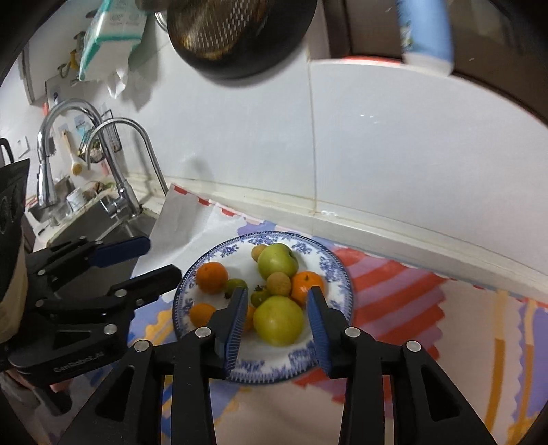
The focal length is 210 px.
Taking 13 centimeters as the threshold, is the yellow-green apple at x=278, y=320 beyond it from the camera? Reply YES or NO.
YES
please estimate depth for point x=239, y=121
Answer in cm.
Approximately 26.6 centimeters
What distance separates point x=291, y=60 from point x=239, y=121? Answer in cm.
Approximately 11.9 centimeters
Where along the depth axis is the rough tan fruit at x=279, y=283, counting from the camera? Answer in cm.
Approximately 21.4 centimeters
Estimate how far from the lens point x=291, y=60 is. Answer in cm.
Approximately 17.6 centimeters
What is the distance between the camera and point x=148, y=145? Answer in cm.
Approximately 25.5 centimeters
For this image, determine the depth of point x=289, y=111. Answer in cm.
Approximately 22.3 centimeters
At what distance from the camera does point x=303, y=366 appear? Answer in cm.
Approximately 16.8 centimeters
